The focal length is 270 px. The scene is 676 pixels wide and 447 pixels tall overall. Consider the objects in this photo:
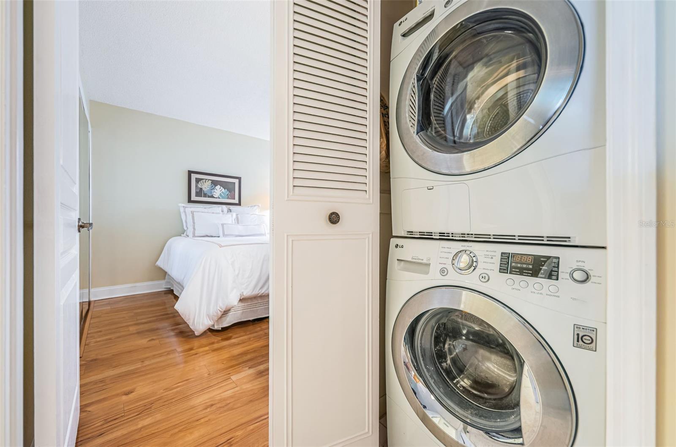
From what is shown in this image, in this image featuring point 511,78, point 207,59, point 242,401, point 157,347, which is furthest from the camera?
point 207,59

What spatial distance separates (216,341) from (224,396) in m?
0.72

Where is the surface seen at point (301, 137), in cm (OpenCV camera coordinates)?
(-13, -31, 96)

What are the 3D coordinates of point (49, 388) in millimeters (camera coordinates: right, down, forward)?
(-704, 403, 650)

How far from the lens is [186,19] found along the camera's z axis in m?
1.95

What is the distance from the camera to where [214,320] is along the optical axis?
2.16 meters

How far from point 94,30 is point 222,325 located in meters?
2.52

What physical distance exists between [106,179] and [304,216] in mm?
3570

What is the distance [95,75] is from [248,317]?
9.27ft

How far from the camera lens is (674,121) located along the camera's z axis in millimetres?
536

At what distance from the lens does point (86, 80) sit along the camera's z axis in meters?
2.70

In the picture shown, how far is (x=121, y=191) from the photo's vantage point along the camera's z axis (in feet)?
11.0

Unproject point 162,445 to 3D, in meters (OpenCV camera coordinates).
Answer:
(-0.76, 0.97, 1.16)

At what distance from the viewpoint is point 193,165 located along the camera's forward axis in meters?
3.90

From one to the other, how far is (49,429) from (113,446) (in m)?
0.74

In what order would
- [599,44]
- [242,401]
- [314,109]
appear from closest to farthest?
1. [599,44]
2. [314,109]
3. [242,401]

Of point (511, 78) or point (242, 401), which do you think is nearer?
point (511, 78)

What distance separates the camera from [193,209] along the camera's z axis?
3660mm

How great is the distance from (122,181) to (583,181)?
430 cm

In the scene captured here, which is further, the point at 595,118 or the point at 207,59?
the point at 207,59

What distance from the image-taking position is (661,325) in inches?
21.5

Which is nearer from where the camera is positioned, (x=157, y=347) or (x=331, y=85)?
(x=331, y=85)

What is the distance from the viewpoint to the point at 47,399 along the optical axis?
2.12ft
